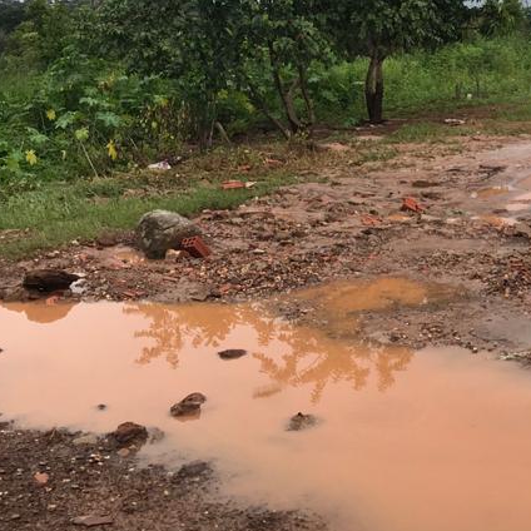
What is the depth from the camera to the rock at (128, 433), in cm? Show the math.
Edges: (107, 437), (148, 431)
Actual size parallel to the image plane ≈ 18.5 cm
Size in pixels = √((148 - 107)² + (437 - 431)²) = 41 px
Focal length ≈ 970 px
Depth = focal length · actual size / size in pixels = 970 · 18.5 / 41 = 437.7 cm
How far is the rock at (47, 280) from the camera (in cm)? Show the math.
Edges: (21, 285), (80, 278)
Actual size parallel to the image plane ≈ 39.5 cm
Size in pixels = √((80 - 21)² + (285 - 278)²) = 59 px
Depth = focal length · actual size / size in pixels = 970 · 39.5 / 59 = 649.4 cm
